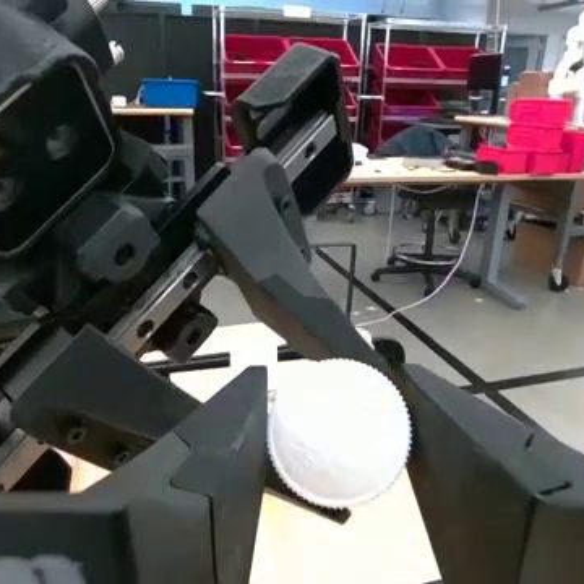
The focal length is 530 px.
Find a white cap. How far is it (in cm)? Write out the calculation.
Pixel: (339, 422)
Edge pixels: (339, 359), (339, 506)
Span in the image = 506 - 359 = 147 px
Actual span: about 2.6 cm
Depth = focal length * actual span / span in the image = 530 * 2.6 / 147 = 9.4 cm
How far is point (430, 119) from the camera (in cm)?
450.6
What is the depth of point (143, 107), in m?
3.881
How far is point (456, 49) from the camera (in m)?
4.741
